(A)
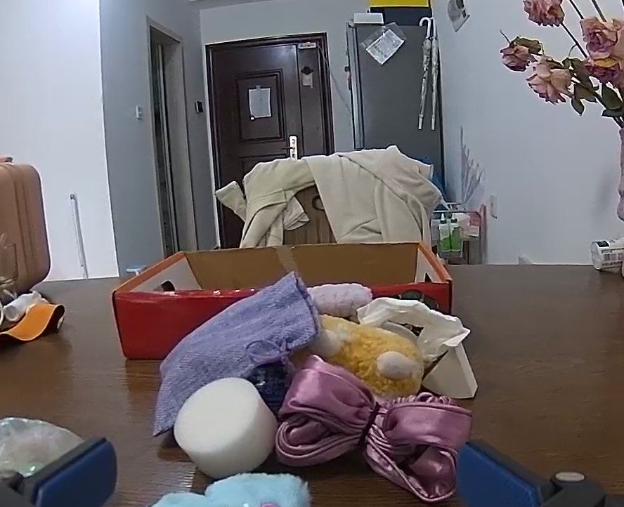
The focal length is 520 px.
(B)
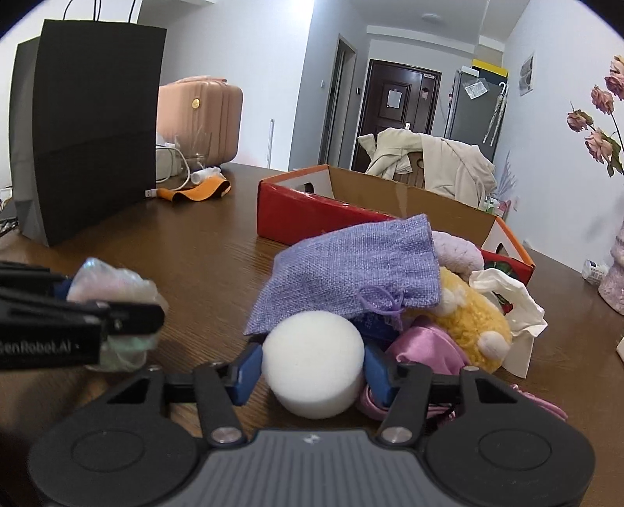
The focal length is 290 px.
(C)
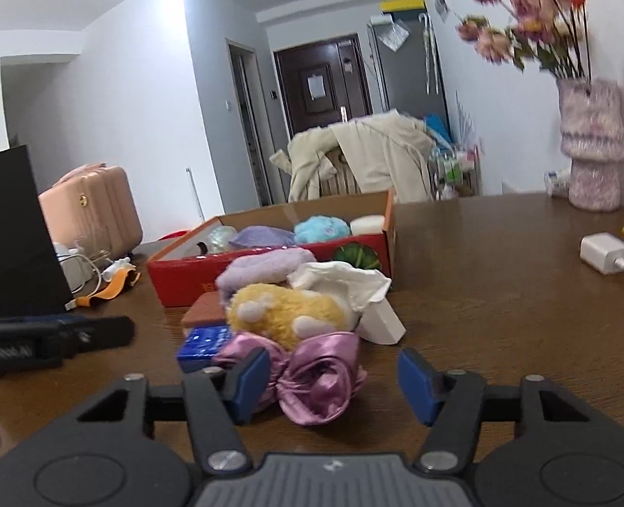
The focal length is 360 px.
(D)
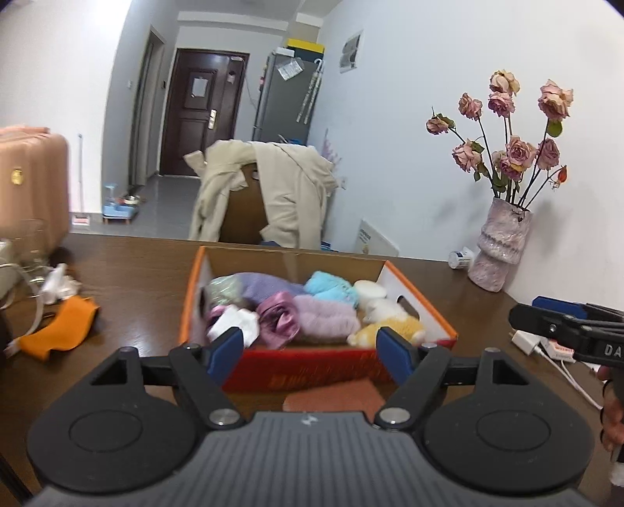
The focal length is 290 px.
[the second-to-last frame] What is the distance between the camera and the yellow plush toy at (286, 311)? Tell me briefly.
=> Estimated at 28.0 centimeters.
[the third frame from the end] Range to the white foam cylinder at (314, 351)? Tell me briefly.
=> It's about 12.9 centimeters away.
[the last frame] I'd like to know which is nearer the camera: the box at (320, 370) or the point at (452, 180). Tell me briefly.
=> The box at (320, 370) is nearer the lens.
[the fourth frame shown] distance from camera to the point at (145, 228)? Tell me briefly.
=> It's about 225.4 centimeters away.
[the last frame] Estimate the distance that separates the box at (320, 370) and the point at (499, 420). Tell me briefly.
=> Straight line: 24.8 centimeters.
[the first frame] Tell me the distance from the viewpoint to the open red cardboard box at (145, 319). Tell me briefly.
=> About 48.6 centimeters.
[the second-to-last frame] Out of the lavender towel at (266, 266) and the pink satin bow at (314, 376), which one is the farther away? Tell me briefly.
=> Looks like the lavender towel.
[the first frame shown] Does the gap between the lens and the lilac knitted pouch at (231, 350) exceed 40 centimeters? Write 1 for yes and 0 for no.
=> 0
